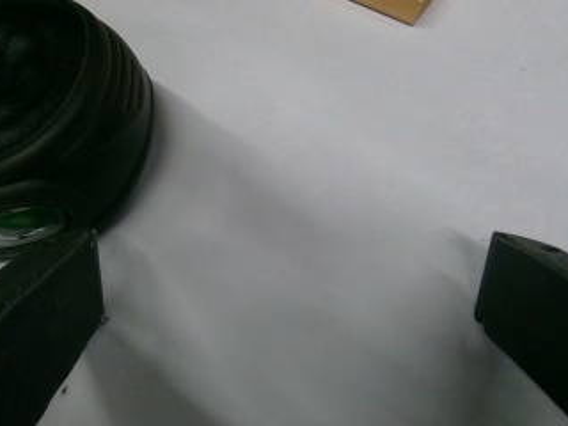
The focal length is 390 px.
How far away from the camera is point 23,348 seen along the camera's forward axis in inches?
2.24

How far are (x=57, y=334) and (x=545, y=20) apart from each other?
0.198 metres

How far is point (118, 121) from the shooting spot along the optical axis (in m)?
0.099

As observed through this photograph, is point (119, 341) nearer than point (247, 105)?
Yes

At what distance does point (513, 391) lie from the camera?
103 mm

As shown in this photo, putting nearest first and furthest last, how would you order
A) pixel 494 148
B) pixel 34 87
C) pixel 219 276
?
pixel 34 87, pixel 219 276, pixel 494 148

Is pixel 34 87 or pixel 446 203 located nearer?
pixel 34 87

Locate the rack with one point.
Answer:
(393,6)

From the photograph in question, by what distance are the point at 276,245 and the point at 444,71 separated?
0.303ft

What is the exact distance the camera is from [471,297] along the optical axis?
11.2 cm

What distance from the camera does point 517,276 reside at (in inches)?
3.18

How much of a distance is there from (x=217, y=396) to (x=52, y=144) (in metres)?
0.074

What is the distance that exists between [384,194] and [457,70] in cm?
6.2

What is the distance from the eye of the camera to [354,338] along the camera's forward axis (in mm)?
105

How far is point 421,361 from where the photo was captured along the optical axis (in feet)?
0.343

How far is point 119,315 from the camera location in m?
0.102

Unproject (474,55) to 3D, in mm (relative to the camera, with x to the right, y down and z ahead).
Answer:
(71, -59, 151)

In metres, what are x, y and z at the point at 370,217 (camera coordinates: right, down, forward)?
(0.026, 0.001, 0.120)
